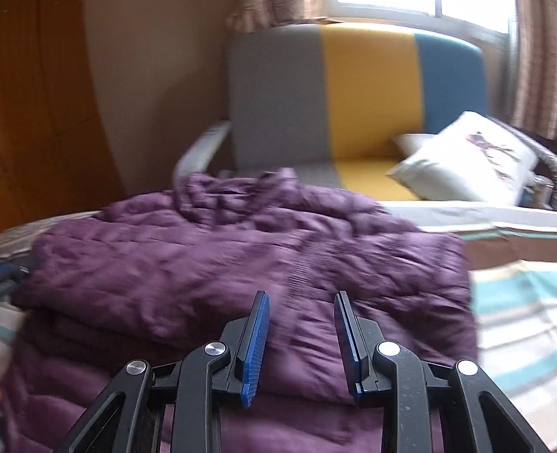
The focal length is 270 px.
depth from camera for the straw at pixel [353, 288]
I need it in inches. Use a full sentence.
I can't see the straw here.
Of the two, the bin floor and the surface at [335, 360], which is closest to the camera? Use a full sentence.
I can't find the bin floor in this picture.
Where in the image do you see a coat, and how far from the camera (in inches)?
[238, 257], 7.0 inches
Give the pixel coordinates of the white cushion.
[466, 158]
